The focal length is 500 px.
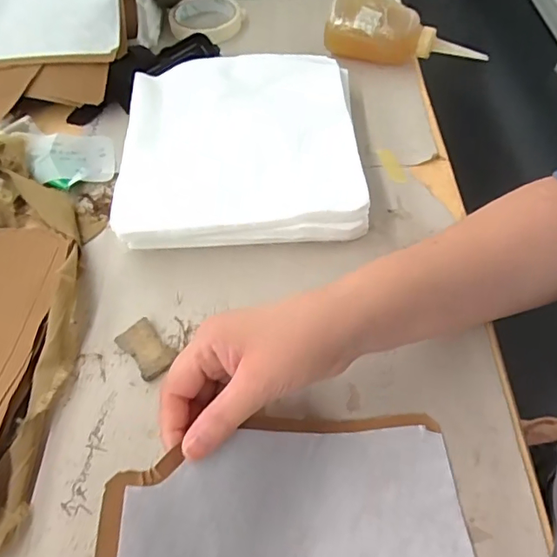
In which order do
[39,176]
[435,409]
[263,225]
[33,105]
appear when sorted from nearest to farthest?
[435,409] → [263,225] → [39,176] → [33,105]

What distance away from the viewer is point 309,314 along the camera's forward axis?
284 mm

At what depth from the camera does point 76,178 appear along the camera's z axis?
18.80 inches

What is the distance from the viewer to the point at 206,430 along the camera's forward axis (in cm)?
27.6

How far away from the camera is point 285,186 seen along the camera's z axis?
0.45 meters

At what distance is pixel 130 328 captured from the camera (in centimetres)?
38.8

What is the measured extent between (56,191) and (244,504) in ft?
1.09

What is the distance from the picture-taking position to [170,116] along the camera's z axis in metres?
0.49

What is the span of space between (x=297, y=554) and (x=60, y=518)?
0.494 ft

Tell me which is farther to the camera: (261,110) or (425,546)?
(261,110)

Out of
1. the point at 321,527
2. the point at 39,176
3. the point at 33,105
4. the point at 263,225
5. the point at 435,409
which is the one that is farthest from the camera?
the point at 33,105

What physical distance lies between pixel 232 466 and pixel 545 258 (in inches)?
9.29

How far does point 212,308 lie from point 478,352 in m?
0.20

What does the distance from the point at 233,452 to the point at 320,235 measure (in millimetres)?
196

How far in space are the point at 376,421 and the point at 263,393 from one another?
0.11 m

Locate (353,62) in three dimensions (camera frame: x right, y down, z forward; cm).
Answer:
(8.7, -25.1, 58.6)

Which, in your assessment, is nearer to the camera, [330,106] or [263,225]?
[263,225]

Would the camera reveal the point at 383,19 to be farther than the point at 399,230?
Yes

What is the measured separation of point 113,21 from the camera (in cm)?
51.7

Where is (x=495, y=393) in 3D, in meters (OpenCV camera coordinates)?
(0.150, 0.079, 0.350)

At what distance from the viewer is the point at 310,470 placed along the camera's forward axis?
0.32 meters

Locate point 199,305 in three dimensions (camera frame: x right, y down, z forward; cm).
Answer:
(-6.4, 2.2, 40.5)

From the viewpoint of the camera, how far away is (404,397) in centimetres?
35.8
